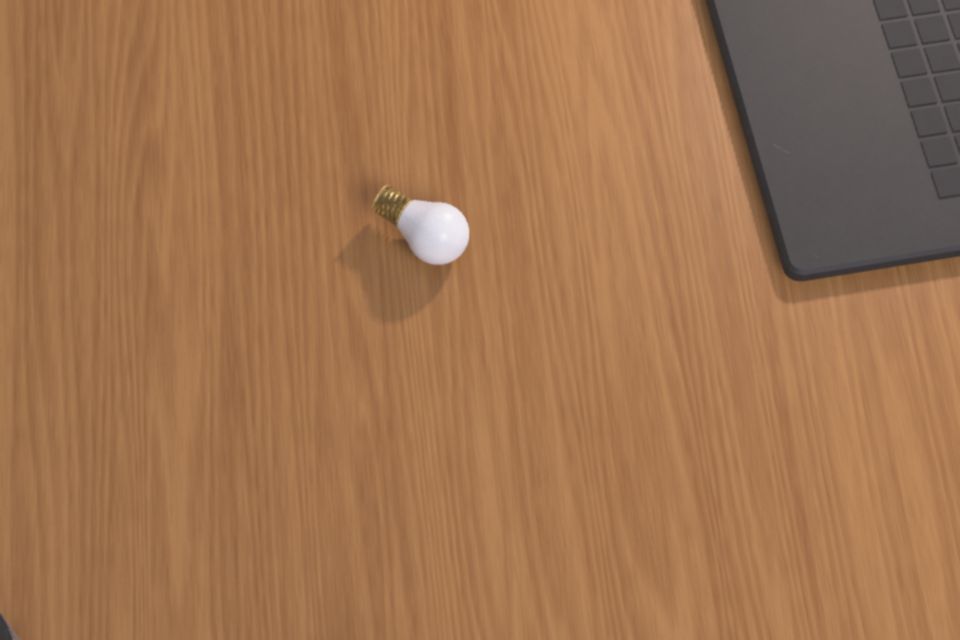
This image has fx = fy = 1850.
Q1. Tell me the distance between the camera and the bulb @ (425,225).
(A) 943 mm
(B) 2263 mm
(C) 608 mm
(D) 1461 mm
A1. A

Q2. Guess how far point (687,89) is from the lens.
(A) 638 mm
(B) 1018 mm
A2. B

Q3. Is point (569,209) nearer than 400 mm to the camera or not?
(A) Yes
(B) No
A3. B

Q4. What's the distance from my viewpoint to point (770,70)?
(A) 1010 mm
(B) 537 mm
(C) 3575 mm
(D) 1901 mm
A4. A

